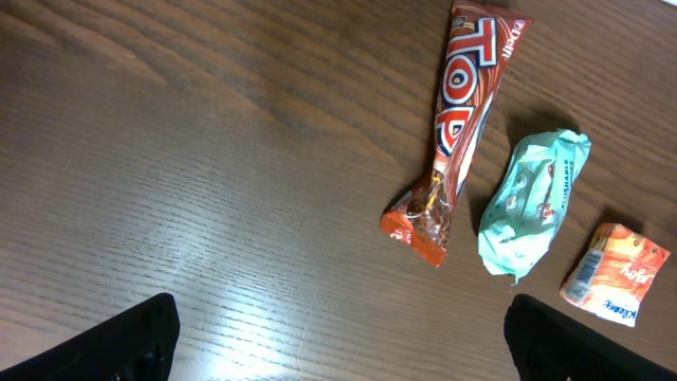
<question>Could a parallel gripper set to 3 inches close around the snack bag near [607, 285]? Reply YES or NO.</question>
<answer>YES</answer>
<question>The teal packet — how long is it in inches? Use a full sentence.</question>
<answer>The longest visible dimension of the teal packet is 4.5 inches.</answer>
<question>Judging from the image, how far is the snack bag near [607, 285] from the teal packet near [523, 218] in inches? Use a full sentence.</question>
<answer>A string stretched from the snack bag near [607, 285] to the teal packet near [523, 218] would measure 4.3 inches.</answer>
